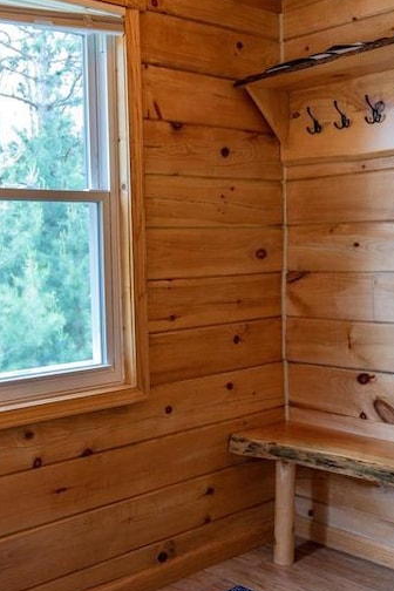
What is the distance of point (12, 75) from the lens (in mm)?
2457

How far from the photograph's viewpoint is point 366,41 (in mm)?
2929

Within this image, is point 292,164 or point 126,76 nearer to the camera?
point 126,76

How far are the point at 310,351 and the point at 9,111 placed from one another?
5.17 ft

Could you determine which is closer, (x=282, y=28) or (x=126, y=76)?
(x=126, y=76)

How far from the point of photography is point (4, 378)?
2.47 m

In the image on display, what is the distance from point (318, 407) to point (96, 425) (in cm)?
102

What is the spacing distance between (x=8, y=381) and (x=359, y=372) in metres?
1.39

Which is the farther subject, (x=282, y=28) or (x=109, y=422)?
(x=282, y=28)

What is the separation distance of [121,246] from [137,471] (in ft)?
2.68

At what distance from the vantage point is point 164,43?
2.83 metres

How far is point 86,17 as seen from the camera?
2582 millimetres

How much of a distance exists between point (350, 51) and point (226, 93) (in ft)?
1.90

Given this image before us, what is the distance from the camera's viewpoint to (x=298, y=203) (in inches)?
129

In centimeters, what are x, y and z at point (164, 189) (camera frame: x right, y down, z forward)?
(-12, -39, 285)

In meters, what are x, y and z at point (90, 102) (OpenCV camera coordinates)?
(-0.37, -0.67, 2.66)

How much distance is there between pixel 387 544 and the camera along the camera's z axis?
9.97 ft

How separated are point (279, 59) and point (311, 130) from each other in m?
0.38

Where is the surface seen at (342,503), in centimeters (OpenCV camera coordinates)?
(60, 85, 320)

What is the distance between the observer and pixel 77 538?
265 centimetres

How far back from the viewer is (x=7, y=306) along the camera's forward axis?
2480 millimetres
